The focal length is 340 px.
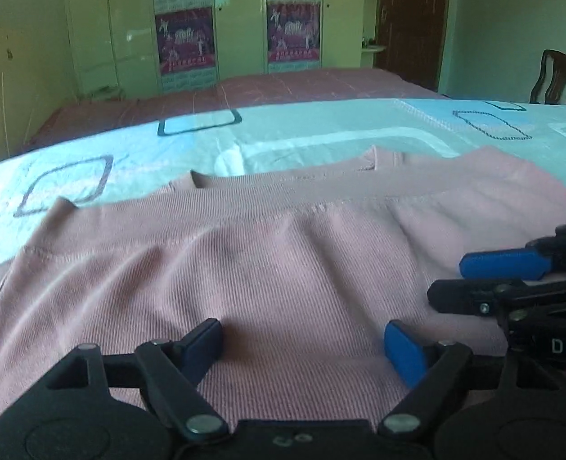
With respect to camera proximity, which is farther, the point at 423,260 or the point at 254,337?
the point at 423,260

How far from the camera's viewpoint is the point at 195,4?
1772mm

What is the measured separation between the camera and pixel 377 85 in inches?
56.33

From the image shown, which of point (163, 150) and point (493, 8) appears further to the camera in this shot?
point (493, 8)

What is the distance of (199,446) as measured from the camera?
5.2cm

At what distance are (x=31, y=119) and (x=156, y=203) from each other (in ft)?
4.908

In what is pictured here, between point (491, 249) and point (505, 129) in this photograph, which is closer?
point (491, 249)

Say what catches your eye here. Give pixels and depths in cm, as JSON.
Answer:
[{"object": "wooden chair", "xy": [557, 77], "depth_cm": 166.0}, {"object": "pink bedspread", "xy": [312, 86], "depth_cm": 143.0}]

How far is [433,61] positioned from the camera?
288.0cm

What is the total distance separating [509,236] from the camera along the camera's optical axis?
7.99 inches

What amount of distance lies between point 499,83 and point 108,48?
3.124 meters

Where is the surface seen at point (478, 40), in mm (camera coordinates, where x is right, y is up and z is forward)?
(1807, 1840, 2401)

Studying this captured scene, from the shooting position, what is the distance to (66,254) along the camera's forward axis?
0.199m

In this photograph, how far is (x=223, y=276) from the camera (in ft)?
0.585

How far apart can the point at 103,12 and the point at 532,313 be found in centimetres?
244.6

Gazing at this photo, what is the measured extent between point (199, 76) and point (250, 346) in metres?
2.296

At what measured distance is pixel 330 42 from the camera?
2.164 meters

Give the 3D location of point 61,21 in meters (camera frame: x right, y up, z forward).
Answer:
(-1.407, 1.319, 1.444)
